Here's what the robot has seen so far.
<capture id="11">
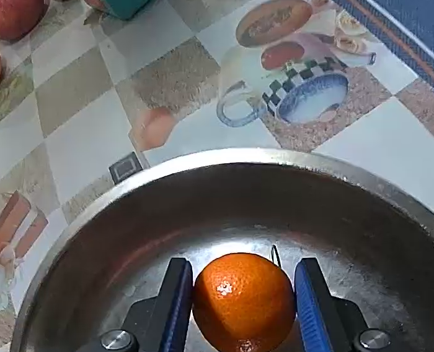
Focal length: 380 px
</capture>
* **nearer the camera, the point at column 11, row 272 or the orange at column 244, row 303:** The orange at column 244, row 303.
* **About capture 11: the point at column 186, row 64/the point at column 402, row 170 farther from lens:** The point at column 186, row 64.
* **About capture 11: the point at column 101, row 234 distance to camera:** 18cm.
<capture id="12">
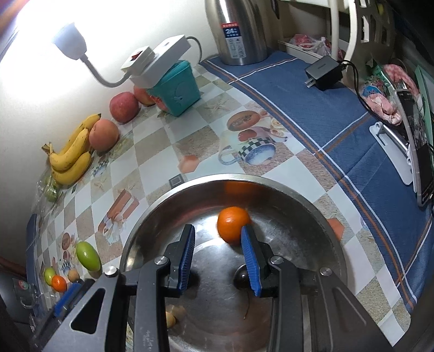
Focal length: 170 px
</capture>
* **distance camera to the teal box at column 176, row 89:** 25cm.
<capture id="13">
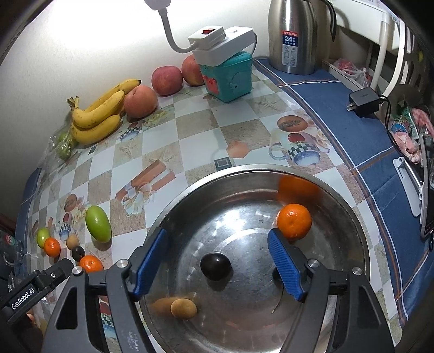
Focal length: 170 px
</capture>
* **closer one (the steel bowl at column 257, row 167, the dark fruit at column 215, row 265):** The dark fruit.
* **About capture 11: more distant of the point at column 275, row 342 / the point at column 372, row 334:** The point at column 275, row 342.
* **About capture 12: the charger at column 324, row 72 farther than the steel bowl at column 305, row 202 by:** 7cm.
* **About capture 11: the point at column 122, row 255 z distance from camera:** 19cm.
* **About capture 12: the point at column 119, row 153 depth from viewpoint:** 30cm.
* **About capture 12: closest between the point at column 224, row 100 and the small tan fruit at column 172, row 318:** The small tan fruit at column 172, row 318.
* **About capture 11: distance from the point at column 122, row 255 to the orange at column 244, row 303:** 10cm.
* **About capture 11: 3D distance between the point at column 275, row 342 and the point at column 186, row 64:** 18cm.
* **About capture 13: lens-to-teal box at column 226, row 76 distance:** 23cm.
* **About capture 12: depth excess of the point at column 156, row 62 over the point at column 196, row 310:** 6cm.
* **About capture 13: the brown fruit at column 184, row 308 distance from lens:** 13cm.
